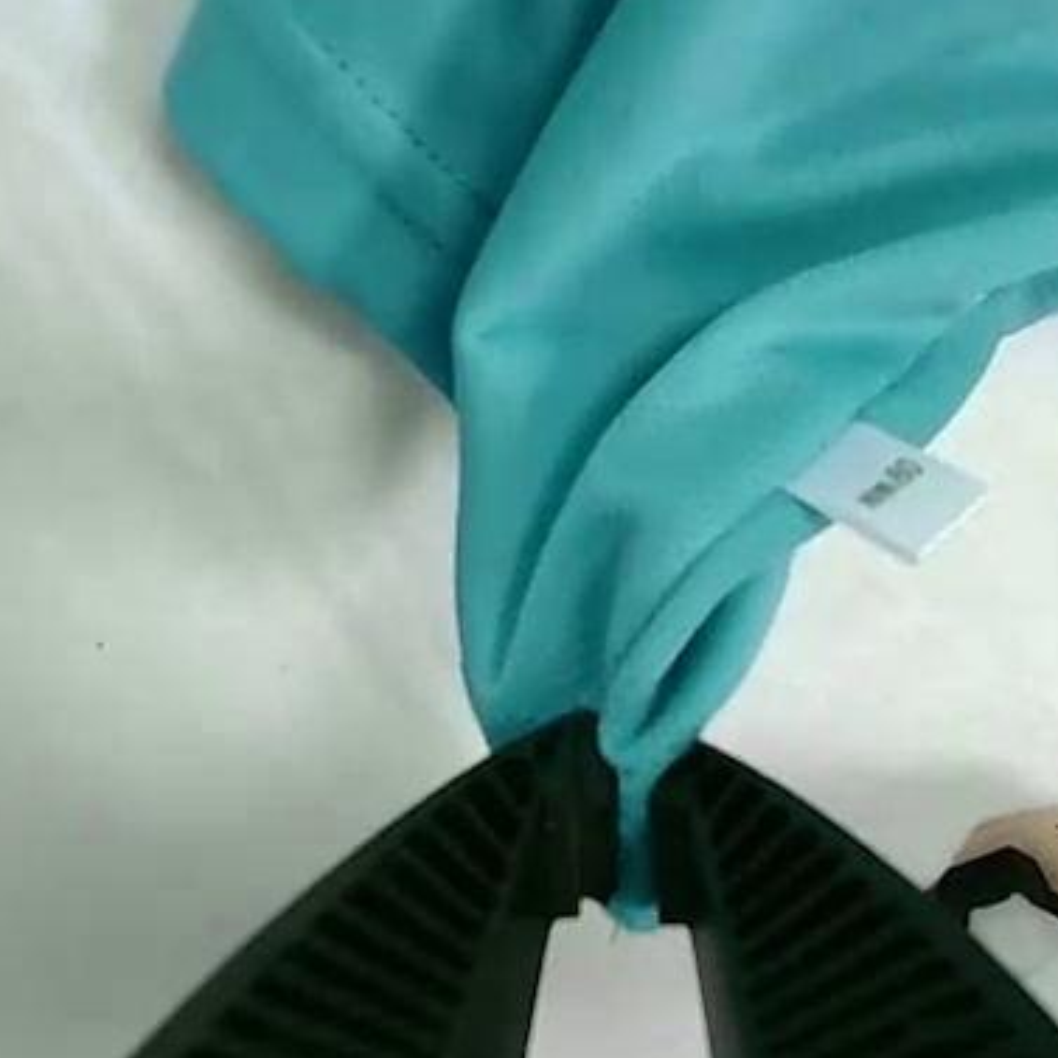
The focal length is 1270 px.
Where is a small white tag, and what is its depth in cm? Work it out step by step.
Location: (874, 484)
Edges: (825, 454), (952, 526)
Span in the image = sqrt((952 - 825)**2 + (526 - 454)**2) = 146 px
Actual span ~ 1.6 cm
Distance = focal length * actual span / span in the image = 1270 * 1.6 / 146 = 13.9 cm
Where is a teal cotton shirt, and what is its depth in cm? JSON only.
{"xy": [700, 183], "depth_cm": 13.7}
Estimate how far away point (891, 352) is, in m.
0.145
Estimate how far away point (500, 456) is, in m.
0.137
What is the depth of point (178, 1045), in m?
0.085
